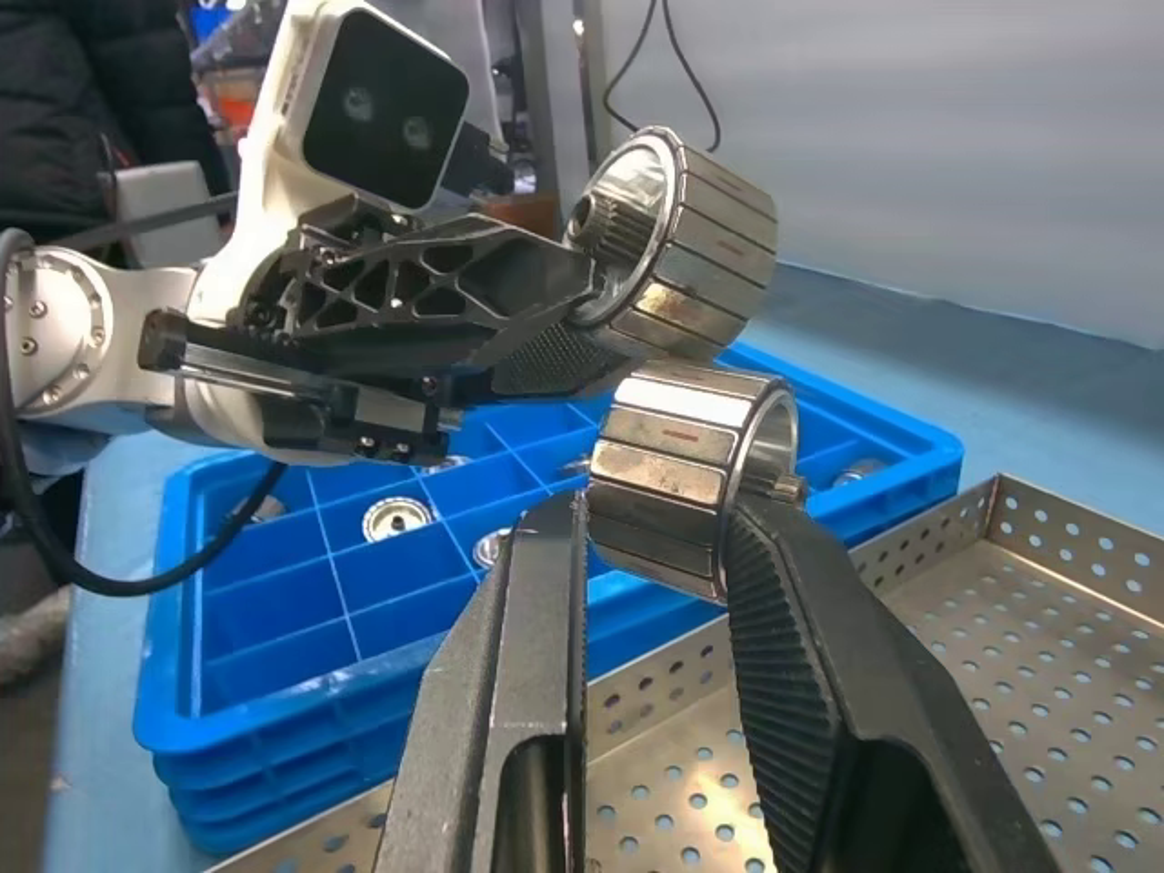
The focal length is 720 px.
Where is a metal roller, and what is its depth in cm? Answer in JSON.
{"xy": [693, 435], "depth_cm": 10.1}
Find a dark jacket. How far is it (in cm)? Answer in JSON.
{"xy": [86, 80], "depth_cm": 92.9}
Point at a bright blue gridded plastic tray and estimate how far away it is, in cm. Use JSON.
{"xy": [284, 659], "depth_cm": 30.0}
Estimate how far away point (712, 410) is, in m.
0.102
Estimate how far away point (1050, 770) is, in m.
0.262
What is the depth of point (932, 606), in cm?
34.1
